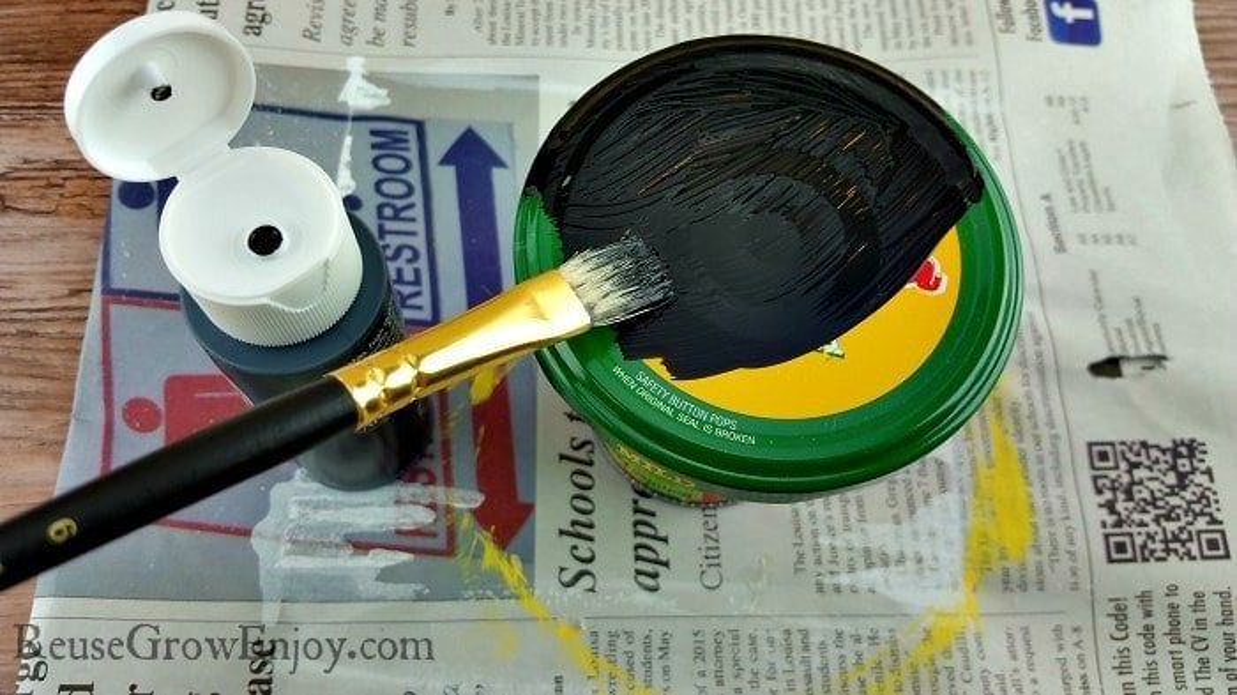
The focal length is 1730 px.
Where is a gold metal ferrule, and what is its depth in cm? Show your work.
Pixel: (465, 345)
Edge pixels: (352, 397), (578, 297)
Span in the image = sqrt((578 - 352)^2 + (397 - 297)^2) = 247 px
Real span: about 3.8 cm
Depth = focal length * real span / span in the image = 1730 * 3.8 / 247 = 26.6 cm
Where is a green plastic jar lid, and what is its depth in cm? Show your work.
Pixel: (815, 388)
Edge pixels: (515, 246), (992, 384)
Span in the image = sqrt((992 - 515)^2 + (384 - 246)^2) = 497 px
Real span: about 8.2 cm
Depth = focal length * real span / span in the image = 1730 * 8.2 / 497 = 28.5 cm
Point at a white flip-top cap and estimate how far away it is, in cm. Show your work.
Pixel: (221, 191)
Edge pixels: (112, 32), (324, 329)
Span in the image = sqrt((324 - 112)^2 + (329 - 32)^2) = 365 px
Real span: about 5.6 cm
Depth = focal length * real span / span in the image = 1730 * 5.6 / 365 = 26.5 cm
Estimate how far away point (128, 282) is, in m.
0.333
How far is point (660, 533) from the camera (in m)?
0.326
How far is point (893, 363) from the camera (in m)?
0.287
